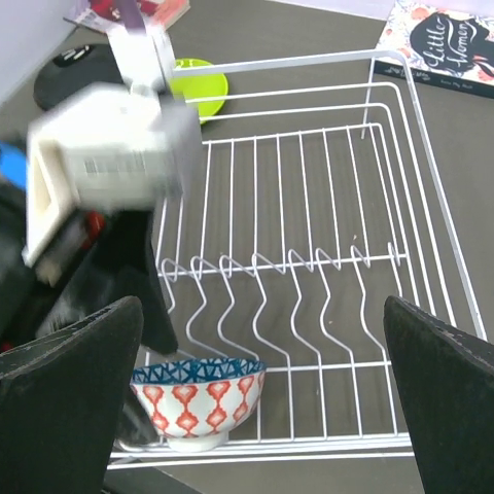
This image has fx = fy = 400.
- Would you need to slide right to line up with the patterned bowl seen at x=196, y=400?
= No
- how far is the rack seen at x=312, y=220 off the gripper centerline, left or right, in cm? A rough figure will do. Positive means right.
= 5
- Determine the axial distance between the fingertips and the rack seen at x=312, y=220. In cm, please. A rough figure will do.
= 25
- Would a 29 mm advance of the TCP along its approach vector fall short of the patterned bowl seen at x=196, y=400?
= No
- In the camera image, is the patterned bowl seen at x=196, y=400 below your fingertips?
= Yes
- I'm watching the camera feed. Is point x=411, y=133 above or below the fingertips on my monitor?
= Above
